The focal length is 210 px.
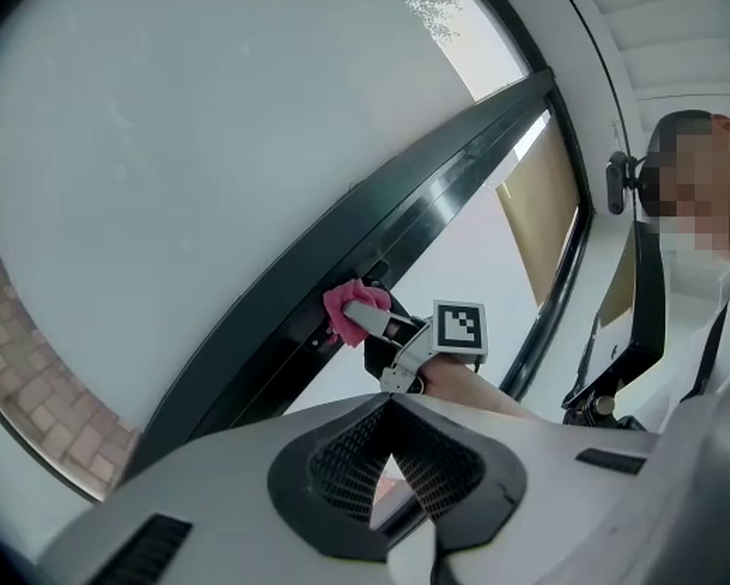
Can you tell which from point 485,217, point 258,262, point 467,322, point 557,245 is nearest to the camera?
point 467,322

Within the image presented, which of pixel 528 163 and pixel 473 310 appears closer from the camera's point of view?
pixel 473 310

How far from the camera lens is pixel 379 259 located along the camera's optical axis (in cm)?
35.1

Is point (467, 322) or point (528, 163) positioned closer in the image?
point (467, 322)

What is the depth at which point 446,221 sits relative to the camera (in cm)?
41.1

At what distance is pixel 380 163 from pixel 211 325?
1.348 ft

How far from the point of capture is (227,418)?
0.294 metres

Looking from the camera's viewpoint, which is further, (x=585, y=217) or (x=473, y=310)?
(x=585, y=217)

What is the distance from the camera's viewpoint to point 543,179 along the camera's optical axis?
65.1 centimetres

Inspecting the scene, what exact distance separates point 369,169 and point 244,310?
0.317 metres

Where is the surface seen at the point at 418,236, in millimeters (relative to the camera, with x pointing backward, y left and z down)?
(-388, -101, -107)

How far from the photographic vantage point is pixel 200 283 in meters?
0.297

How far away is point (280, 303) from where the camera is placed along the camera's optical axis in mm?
282

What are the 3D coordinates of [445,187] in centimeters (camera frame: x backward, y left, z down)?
(-37.7, -15.7, -21.2)

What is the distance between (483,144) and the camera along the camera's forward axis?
39.4 centimetres

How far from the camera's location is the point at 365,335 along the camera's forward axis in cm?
31.2

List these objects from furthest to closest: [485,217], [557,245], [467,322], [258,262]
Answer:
[557,245] > [485,217] > [258,262] > [467,322]

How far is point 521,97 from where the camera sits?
43.8 centimetres

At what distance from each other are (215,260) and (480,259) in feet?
2.068

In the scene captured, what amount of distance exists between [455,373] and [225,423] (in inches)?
14.27

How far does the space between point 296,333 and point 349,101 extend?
0.436 metres

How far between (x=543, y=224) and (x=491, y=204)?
40.2 centimetres

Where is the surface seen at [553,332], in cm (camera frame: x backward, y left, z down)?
(-75.8, -86.8, 20.3)
